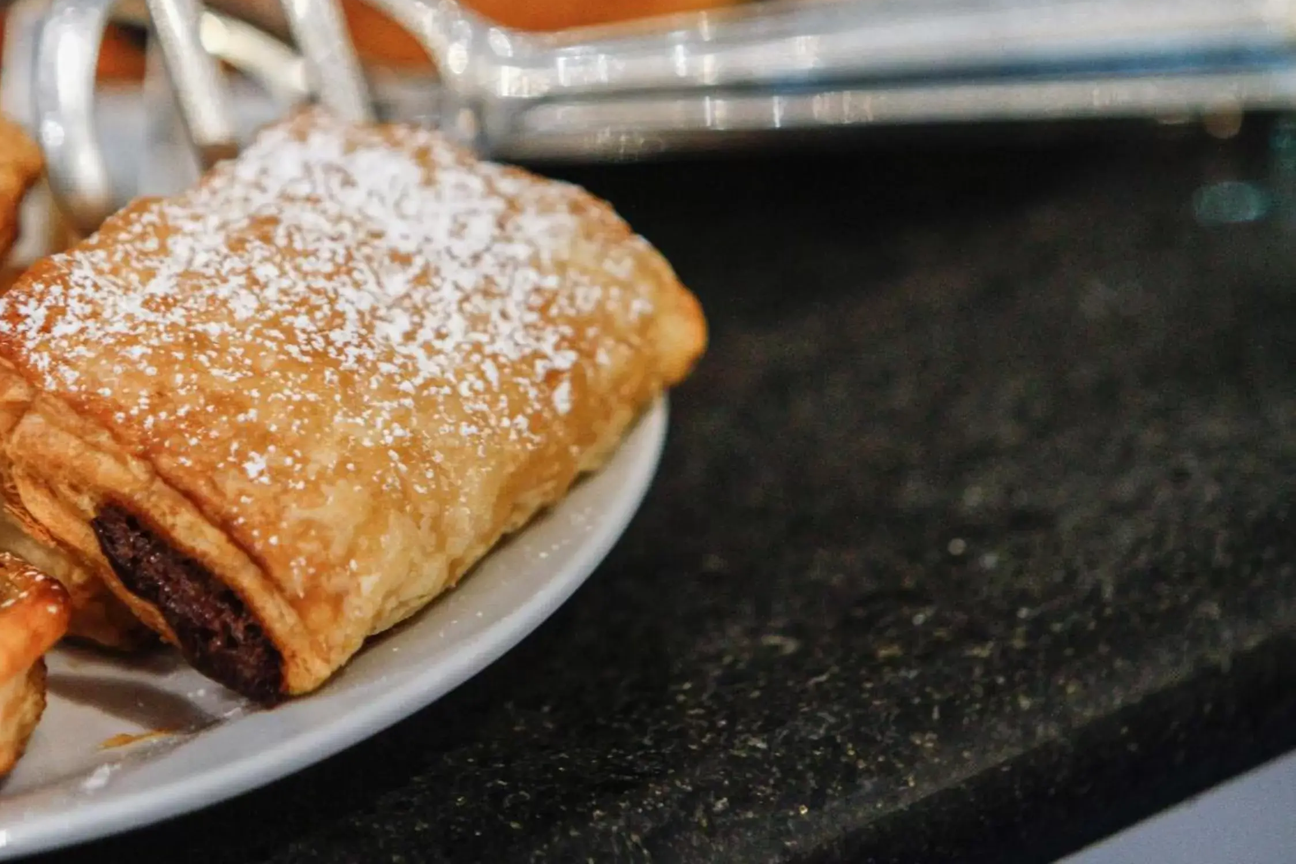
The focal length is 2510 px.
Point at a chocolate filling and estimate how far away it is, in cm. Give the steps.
Position in the image: (193, 607)
Endpoints: (100, 511), (281, 697)
Apparent span = sqrt((281 - 100)^2 + (697 - 511)^2) = 260 px
Physical span ≈ 2.7 cm
Depth = focal length * physical span / apparent span = 2510 * 2.7 / 260 = 26.1 cm
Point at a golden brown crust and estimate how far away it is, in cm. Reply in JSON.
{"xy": [323, 383], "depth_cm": 26.8}
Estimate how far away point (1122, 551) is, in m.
0.322
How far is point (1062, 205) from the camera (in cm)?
41.4
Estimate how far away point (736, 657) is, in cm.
30.5
